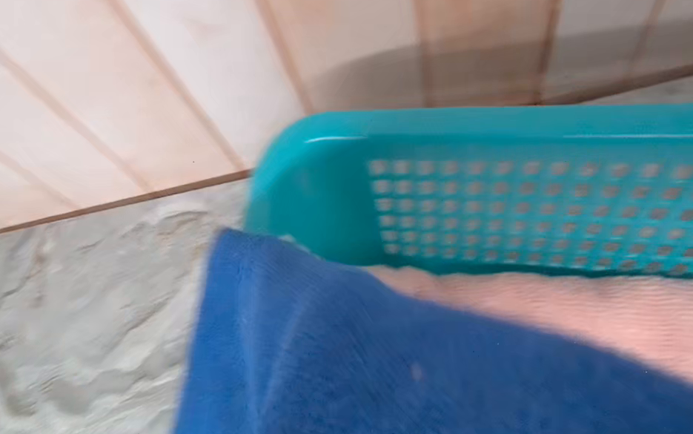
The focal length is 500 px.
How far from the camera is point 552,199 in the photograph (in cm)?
22.6

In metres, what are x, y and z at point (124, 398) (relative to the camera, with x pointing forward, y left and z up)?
(0.314, 0.153, -0.116)

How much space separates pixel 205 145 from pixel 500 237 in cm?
19.6

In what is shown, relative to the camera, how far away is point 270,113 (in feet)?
1.039

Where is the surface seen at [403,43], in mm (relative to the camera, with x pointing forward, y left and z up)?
(282, -28, 83)

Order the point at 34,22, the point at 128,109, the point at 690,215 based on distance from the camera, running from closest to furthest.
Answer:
the point at 690,215
the point at 34,22
the point at 128,109

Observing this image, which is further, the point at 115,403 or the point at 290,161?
the point at 115,403

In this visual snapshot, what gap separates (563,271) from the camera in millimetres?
269

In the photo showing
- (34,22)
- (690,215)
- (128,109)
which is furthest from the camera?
(128,109)

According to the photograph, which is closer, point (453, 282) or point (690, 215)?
point (690, 215)

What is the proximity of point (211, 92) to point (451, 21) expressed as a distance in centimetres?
13.5

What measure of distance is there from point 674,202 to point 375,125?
122 millimetres

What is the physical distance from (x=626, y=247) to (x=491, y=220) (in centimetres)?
6.2

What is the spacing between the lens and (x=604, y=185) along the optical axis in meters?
0.214

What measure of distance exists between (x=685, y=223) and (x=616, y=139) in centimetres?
6.2

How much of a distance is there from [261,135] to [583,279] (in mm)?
206

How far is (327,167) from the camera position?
23.1 cm

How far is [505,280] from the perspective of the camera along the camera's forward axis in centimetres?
26.7

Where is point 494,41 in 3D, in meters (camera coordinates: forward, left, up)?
(0.287, -0.075, 0.083)

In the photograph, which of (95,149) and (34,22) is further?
(95,149)

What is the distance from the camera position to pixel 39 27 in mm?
244

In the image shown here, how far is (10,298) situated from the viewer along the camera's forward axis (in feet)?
1.195

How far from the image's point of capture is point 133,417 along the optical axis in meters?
0.308
